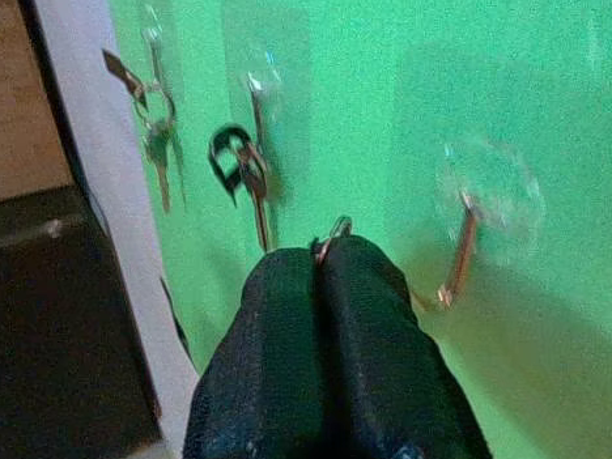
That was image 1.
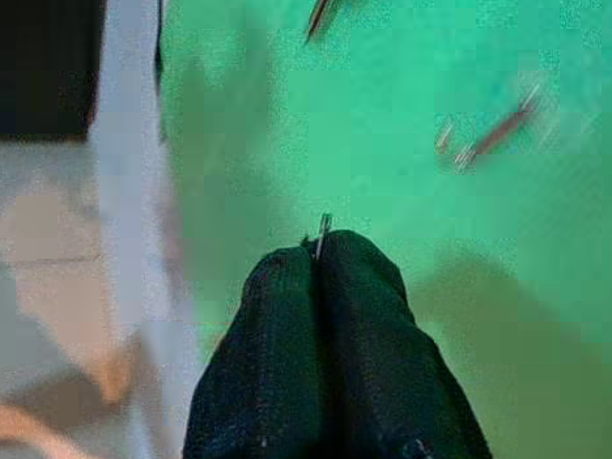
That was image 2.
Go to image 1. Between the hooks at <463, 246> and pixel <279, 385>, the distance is 0.060 metres.
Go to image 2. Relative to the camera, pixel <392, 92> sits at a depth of 0.174 metres.
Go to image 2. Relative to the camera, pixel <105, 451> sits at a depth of 0.798 metres.
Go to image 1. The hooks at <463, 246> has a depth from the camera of 0.109 metres.
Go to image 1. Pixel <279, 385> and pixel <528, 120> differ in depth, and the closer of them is pixel <279, 385>.
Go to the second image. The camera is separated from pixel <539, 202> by 0.129 metres.
